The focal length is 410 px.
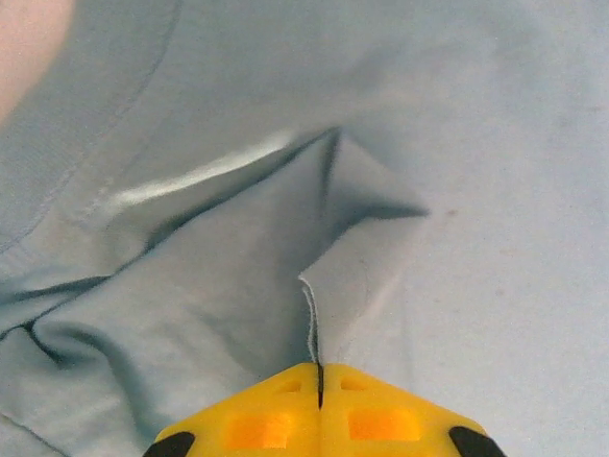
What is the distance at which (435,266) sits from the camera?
0.499 ft

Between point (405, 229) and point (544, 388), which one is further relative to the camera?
point (544, 388)

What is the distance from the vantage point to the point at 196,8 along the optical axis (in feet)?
0.320

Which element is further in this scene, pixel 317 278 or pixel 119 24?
pixel 317 278

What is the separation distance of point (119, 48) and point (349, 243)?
0.256ft

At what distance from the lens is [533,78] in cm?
12.8

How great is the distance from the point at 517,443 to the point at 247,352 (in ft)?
0.615

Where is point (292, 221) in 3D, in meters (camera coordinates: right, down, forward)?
(-0.003, -0.002, 0.122)

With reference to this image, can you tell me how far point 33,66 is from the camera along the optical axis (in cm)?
9.4

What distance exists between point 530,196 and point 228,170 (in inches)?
4.38

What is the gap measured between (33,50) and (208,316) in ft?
0.270

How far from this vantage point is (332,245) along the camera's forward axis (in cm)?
12.5

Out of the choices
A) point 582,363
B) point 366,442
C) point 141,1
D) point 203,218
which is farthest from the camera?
point 582,363

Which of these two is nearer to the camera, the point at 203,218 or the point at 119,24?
the point at 119,24

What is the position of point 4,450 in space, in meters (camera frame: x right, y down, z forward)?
(-0.088, 0.065, 0.122)

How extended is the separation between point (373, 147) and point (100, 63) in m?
0.076

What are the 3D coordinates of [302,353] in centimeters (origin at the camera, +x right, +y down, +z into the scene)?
(-0.1, 4.4, 14.4)

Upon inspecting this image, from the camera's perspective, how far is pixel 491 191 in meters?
0.144

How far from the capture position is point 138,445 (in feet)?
0.449

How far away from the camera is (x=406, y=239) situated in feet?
0.434

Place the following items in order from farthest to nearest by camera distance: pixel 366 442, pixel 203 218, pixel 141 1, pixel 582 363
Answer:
pixel 582 363 → pixel 203 218 → pixel 141 1 → pixel 366 442

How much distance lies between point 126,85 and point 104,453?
0.114 meters

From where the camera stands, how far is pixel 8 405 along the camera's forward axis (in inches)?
4.56
